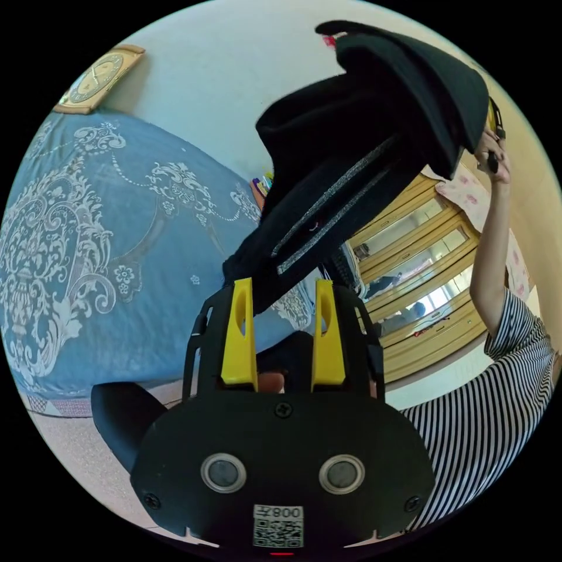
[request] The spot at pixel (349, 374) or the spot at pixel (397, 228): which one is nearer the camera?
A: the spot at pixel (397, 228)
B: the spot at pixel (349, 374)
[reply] B
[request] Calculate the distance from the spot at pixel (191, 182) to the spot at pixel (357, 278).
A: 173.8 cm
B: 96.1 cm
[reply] B
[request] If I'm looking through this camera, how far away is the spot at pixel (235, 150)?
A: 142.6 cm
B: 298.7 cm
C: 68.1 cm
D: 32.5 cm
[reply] C
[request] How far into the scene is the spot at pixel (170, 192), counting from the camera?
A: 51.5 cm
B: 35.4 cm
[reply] B
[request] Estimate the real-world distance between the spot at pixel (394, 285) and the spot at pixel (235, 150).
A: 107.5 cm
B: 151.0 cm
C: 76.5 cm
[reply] B
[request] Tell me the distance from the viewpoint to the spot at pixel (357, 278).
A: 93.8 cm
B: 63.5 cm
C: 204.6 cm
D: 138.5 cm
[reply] A
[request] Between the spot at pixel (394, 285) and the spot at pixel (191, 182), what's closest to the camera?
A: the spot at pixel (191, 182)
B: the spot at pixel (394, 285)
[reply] A
